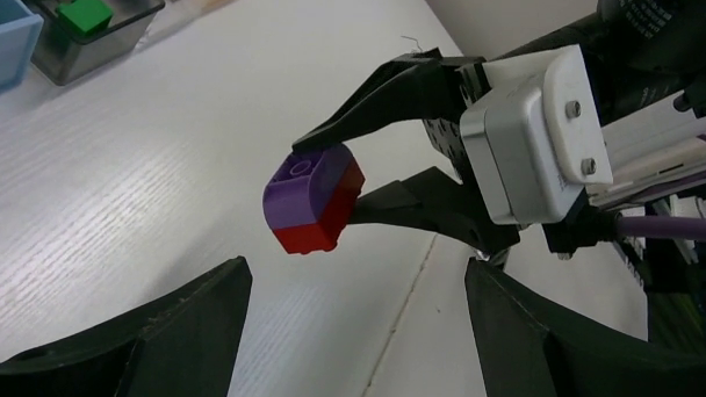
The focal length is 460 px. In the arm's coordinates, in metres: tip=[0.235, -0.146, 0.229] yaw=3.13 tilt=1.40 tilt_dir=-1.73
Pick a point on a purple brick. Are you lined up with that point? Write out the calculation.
Purple brick: pixel (297, 194)
Going straight down, the gripper lands at: (146, 359)
Gap right in the image ~ 0.015 m
Gap up in the image ~ 0.063 m
Image right, in the arm's axes = (cos(yaw), sin(yaw)) = (cos(3.13), sin(3.13)) = (-1.000, 0.012)
Image up, in the arm's axes = (-sin(yaw), cos(yaw)) = (-0.012, -1.000)
Move = gap right * image right + gap up * image up = 0.015 * (-1.000, 0.012) + 0.063 * (-0.012, -1.000) = (-0.016, -0.063) m
New position = tip + move = (0.235, -0.146) + (-0.016, -0.063) = (0.219, -0.209) m
Distance to move = sqrt((-0.016)**2 + (-0.063)**2) = 0.065 m
Lined up (within 0.02 m)? 0.065 >= 0.02, so no
